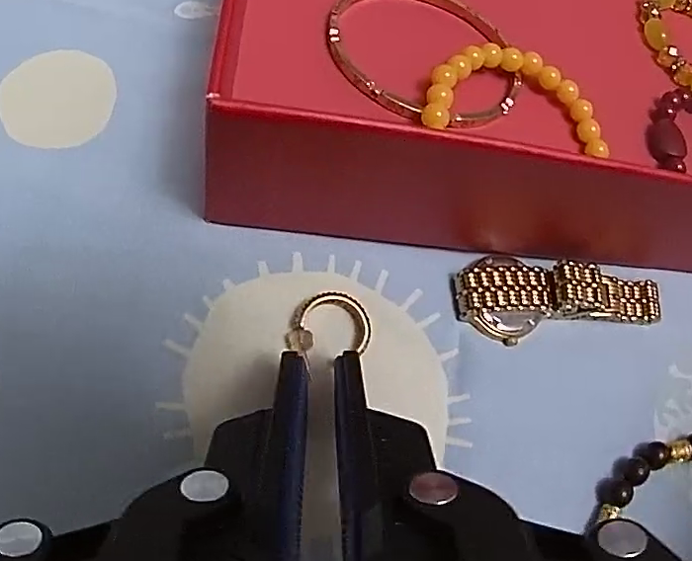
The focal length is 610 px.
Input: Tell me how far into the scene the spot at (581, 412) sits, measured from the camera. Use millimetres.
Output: about 147 mm
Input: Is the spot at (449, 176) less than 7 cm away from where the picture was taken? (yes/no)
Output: no
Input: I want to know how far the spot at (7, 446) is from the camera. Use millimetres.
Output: about 114 mm
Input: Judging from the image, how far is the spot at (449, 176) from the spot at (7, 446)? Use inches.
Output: about 4.3 in
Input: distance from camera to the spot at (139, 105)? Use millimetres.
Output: about 150 mm
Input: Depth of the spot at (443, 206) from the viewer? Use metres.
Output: about 0.132 m
